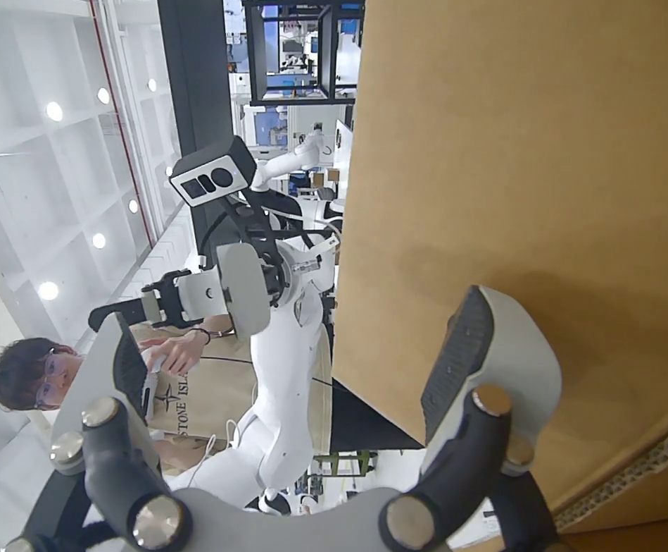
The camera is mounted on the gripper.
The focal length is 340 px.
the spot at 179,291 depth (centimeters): 26.9
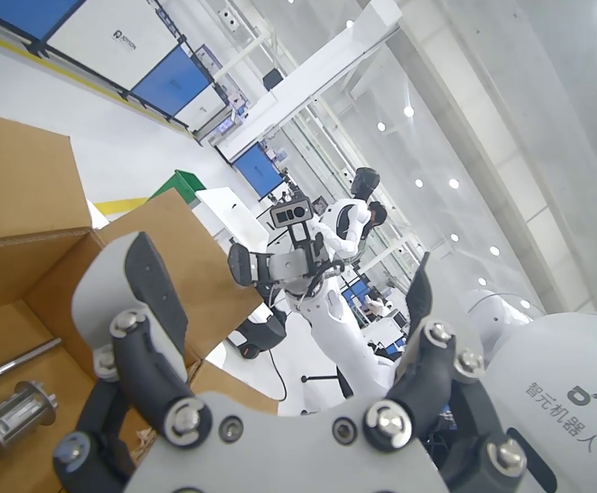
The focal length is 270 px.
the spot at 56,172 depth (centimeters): 29.5
